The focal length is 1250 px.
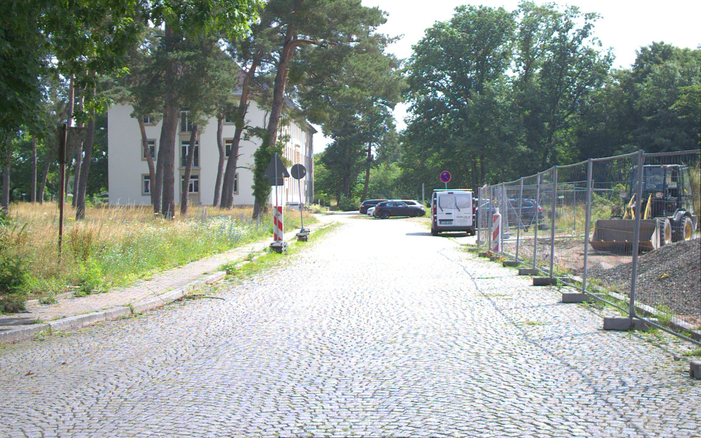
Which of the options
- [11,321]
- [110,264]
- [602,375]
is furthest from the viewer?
[110,264]

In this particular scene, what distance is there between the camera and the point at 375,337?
13.2 m

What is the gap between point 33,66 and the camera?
1634 cm

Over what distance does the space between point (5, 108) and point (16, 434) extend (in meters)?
8.96

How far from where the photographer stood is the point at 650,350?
39.9ft

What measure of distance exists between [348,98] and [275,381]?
55468mm

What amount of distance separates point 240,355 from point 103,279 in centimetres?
906

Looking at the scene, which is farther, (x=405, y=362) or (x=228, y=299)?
(x=228, y=299)

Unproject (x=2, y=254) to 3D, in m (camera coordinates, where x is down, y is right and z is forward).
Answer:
(0.56, -4.86, 17.58)

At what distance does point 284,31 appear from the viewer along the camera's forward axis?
78.9 m

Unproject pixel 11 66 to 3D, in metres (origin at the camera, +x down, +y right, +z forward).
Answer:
(-1.95, -4.46, 16.59)

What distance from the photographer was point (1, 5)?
15168mm

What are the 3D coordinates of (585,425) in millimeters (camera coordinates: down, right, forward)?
(1383, 1563, 8244)

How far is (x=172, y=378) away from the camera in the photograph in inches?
416

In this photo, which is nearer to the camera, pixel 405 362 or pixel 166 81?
pixel 405 362

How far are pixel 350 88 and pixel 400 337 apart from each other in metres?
52.7

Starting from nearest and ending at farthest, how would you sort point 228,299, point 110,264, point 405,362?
point 405,362 < point 228,299 < point 110,264

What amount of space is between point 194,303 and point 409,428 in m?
10.9

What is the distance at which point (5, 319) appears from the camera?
1561 centimetres

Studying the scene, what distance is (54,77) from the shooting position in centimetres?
1772

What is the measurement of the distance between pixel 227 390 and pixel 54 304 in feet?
28.0

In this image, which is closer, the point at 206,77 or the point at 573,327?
the point at 573,327

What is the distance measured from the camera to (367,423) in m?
8.32
